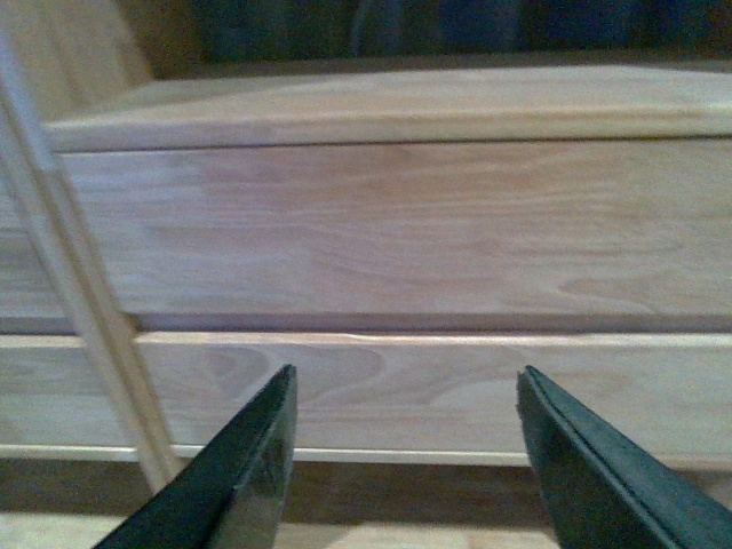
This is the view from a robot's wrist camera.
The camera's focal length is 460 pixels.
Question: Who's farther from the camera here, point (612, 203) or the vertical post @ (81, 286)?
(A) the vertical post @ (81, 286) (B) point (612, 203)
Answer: (A)

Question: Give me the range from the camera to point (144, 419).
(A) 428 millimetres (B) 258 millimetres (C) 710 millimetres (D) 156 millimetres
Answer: (A)

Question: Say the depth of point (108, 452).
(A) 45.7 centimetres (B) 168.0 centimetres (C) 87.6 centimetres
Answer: (A)

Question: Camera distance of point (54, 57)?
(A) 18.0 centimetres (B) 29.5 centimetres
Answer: (B)

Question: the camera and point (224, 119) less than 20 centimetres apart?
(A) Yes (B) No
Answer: (B)

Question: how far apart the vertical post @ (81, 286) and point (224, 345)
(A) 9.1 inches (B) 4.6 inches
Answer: (B)

